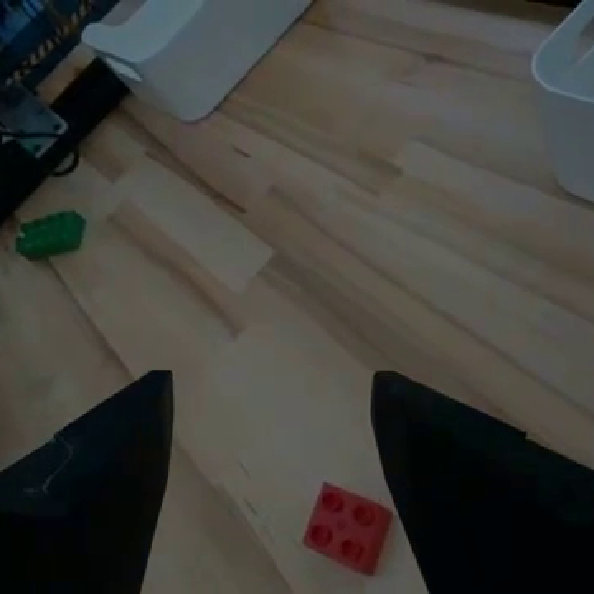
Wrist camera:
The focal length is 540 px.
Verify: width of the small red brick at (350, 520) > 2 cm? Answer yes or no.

Yes.

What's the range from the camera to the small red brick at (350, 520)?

Roughly 253 mm from the viewpoint.

